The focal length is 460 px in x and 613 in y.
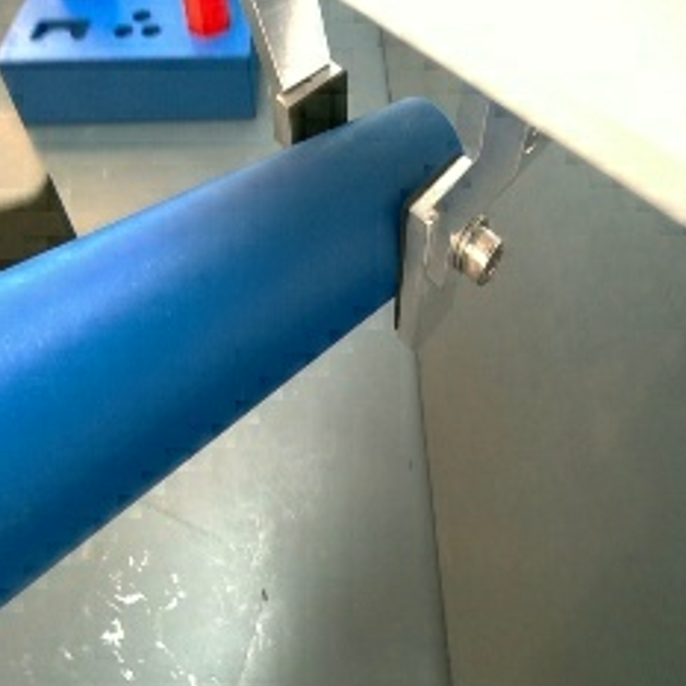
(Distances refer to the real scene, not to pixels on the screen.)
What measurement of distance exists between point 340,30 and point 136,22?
22.4cm

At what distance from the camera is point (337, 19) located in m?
0.561

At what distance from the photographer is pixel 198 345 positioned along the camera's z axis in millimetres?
91

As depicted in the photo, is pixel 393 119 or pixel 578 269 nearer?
pixel 393 119

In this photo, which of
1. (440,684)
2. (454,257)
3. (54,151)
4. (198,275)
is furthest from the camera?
(54,151)

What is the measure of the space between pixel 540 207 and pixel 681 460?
0.453 ft

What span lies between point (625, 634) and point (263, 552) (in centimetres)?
18.1

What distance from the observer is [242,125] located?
18.09 inches

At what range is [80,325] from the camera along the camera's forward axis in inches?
3.27

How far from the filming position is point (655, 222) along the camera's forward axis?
218mm

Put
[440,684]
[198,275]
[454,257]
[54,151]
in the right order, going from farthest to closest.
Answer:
[54,151], [440,684], [454,257], [198,275]

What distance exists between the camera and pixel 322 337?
0.365 feet

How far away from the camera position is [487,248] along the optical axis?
4.44 inches

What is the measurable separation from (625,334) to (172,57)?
0.406 m

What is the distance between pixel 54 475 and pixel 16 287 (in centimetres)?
2.8

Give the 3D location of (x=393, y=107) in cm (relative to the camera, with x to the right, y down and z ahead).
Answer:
(1.5, -5.2, 13.5)

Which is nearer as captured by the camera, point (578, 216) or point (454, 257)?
point (454, 257)

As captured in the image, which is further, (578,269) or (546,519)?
(578,269)

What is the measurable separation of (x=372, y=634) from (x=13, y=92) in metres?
0.478

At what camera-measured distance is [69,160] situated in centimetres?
43.0

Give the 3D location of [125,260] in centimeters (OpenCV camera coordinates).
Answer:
(-4.3, -1.2, 9.1)

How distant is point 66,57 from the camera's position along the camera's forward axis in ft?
1.373

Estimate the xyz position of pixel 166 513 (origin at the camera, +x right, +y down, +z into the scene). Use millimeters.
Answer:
(-107, 78, 276)
